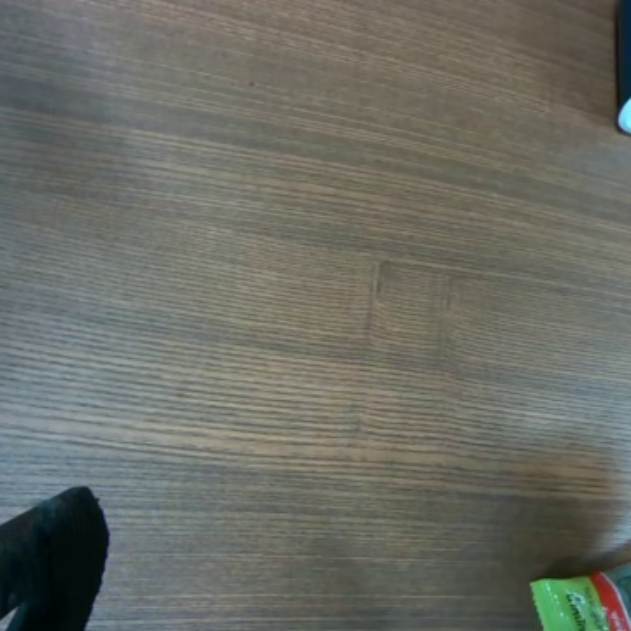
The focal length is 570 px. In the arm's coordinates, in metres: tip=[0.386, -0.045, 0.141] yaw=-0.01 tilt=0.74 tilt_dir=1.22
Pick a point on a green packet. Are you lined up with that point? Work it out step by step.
Green packet: at (621, 598)
Spot straight below the gripper: (280, 479)
Error right in the picture ≈ 0.154 m
Error up in the picture ≈ -0.052 m
Picture right, in the arm's axes = (cos(yaw), sin(yaw)) = (cos(-0.01), sin(-0.01)) = (1.000, -0.010)
Picture up, in the arm's axes = (-sin(yaw), cos(yaw)) = (0.010, 1.000)
Move = error right × picture right + error up × picture up = 0.154 × (1.000, -0.010) + (-0.052) × (0.010, 1.000) = (0.153, -0.054) m
New position = tip + move = (0.386, -0.045) + (0.153, -0.054) = (0.539, -0.099) m
Distance to move = √(0.153² + (-0.054)²) = 0.162 m
Lined up (within 0.02 m)? 0.162 ≥ 0.02, so no
